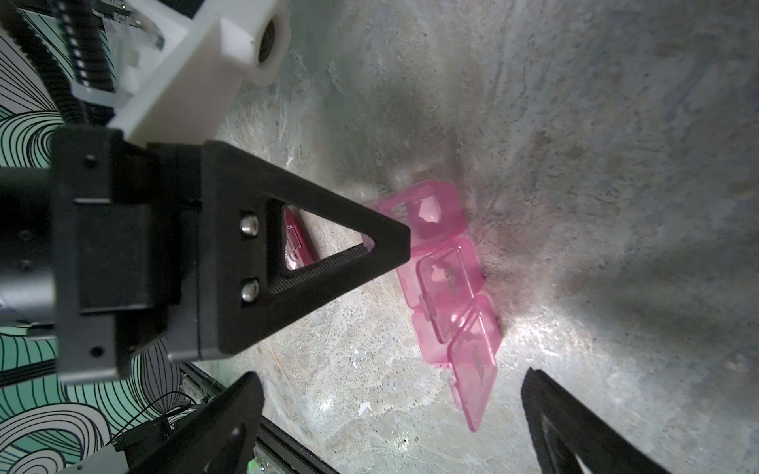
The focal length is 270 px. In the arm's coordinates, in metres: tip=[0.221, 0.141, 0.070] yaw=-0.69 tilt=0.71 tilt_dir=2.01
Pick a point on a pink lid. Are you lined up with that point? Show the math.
Pink lid: pixel (475, 336)
Where the gripper would land if lowered straight down: (463, 312)
Offset right in the picture ≈ 0.013 m
Offset up in the picture ≈ -0.001 m
Picture right, in the arm's axes = (cos(yaw), sin(yaw)) = (cos(-0.69), sin(-0.69)) = (0.771, -0.637)
Picture up, in the arm's axes = (-sin(yaw), cos(yaw)) = (0.637, 0.771)
Move = offset right × picture right + offset up × picture up = 0.013 × (0.771, -0.637) + (-0.001) × (0.637, 0.771) = (0.009, -0.009) m
New position = tip + move = (0.221, 0.141) + (0.009, -0.009) = (0.230, 0.132) m
Distance to move = √(0.009² + (-0.009)²) = 0.013 m
Lined up (within 0.02 m)? 0.013 < 0.02, so yes
